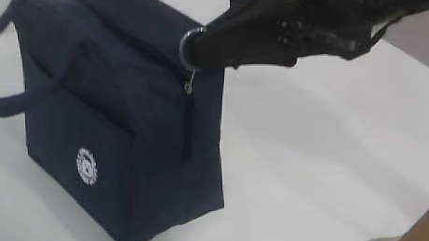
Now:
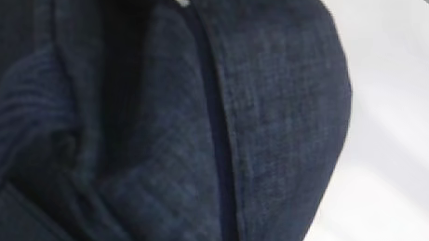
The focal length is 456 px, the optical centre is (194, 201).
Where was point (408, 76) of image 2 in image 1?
[373, 133]
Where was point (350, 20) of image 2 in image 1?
[333, 100]
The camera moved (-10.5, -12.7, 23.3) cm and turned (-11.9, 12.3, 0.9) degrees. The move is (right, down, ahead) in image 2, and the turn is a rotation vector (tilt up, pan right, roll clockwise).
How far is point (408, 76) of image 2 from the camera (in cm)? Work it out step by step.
Same point in image 1: (373, 133)
Lens distortion: small
With the camera's turn undone = (373, 133) rotated by (11.9, -12.3, -0.9) degrees = (272, 36)
Disparity in x = 272 − 408 = -136 px
Pixels from centre = 272 − 194 = 78 px
Depth = (focal length × move right − pixels from centre × move ahead) / disparity = (456 × (-10.5) − 78 × 23.3) / (-136) = (-4788 − 1817.4) / (-136) = -6605.4 / (-136) = 48.6 cm
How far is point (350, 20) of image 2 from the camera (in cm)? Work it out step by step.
Same point in image 1: (333, 100)
Lens distortion: small
With the camera's turn undone = (333, 100) rotated by (11.9, -12.3, -0.9) degrees = (234, -1)
Disparity in x = 234 − 350 = -116 px
Pixels from centre = 234 − 194 = 40 px
Depth = (focal length × move right − pixels from centre × move ahead) / disparity = (456 × (-10.5) − 40 × 23.3) / (-116) = (-4788 − 932) / (-116) = -5720 / (-116) = 49.3 cm
